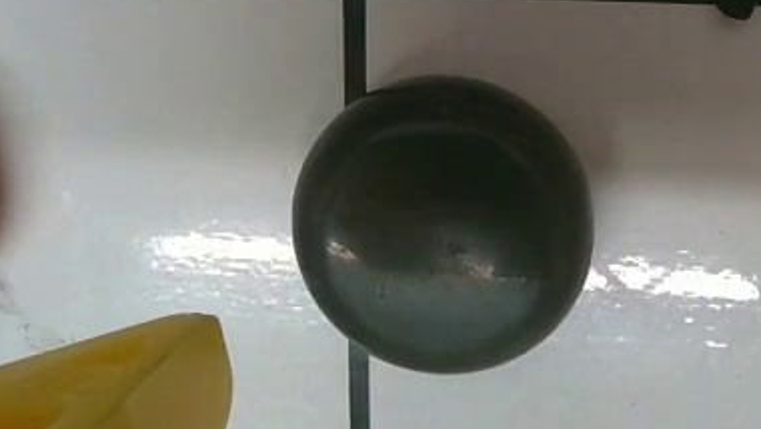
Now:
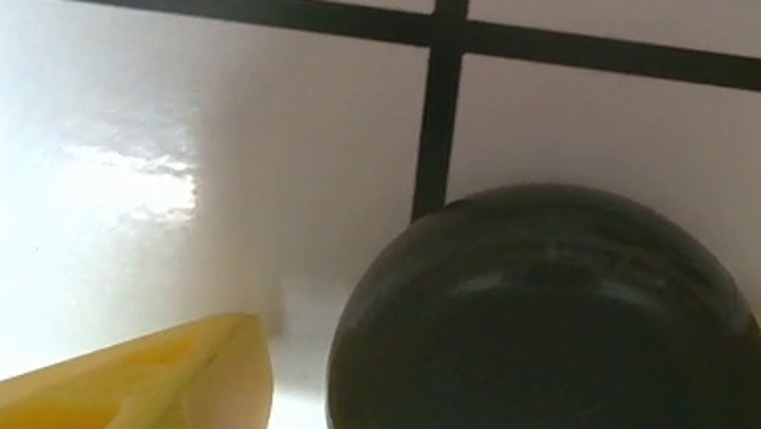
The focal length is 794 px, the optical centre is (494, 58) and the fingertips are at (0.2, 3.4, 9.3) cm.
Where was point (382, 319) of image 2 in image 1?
[323, 165]
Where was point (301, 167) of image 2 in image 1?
[269, 80]
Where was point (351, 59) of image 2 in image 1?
[293, 5]
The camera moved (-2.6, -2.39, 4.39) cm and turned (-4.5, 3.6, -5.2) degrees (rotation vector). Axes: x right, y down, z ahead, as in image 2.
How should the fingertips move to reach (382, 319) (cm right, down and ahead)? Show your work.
In image 1: (323, 165)
Lens distortion: small
Without the rotation = (323, 165) rotated by (4.5, -3.6, 5.2) degrees = (265, 85)
Shift in y = 85 - 319 = -234 px
Pixels from centre = 85 - 58 = 27 px
Depth = (focal length · move down - pixels from centre · move ahead) / shift = (794 · (-2.39) - 27 · 4.39) / (-234) = (-1897.66 - 118.53) / (-234) = -2016.19 / (-234) = 8.6 cm
Right of the camera = (x - centre x) · depth / focal length = (382 - 494) · 8.6 / 794 = -1.2 cm
Down from the camera = (y - centre y) · depth / focal length = (319 - 58) · 8.6 / 794 = 2.8 cm
From the fingertips = (right, down, depth) - fingertips = (-1.2, 2.8, 8.6) - (0.2, 3.4, 9.3) = (-1.4, -0.6, -0.7) cm
Between the fingers? yes
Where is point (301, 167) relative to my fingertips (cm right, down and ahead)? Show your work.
In image 1: (269, 80)
Lens distortion: small
Without the rotation = (269, 80) rotated by (4.5, -3.6, 5.2) degrees = (215, -6)
Shift in y = -6 - 167 = -173 px
Pixels from centre = -6 - 58 = -64 px
Depth = (focal length · move down - pixels from centre · move ahead) / shift = (794 · (-2.39) - (-64) · 4.39) / (-173) = (-1897.66 - (-280.96)) / (-173) = -1616.7 / (-173) = 9.3 cm
Right of the camera = (x - centre x) · depth / focal length = (301 - 494) · 9.3 / 794 = -2.3 cm
Down from the camera = (y - centre y) · depth / focal length = (167 - 58) · 9.3 / 794 = 1.3 cm
From the fingertips = (right, down, depth) - fingertips = (-2.3, 1.3, 9.3) - (0.2, 3.4, 9.3) = (-2.5, -2.1, 0.0) cm
Between the fingers? no
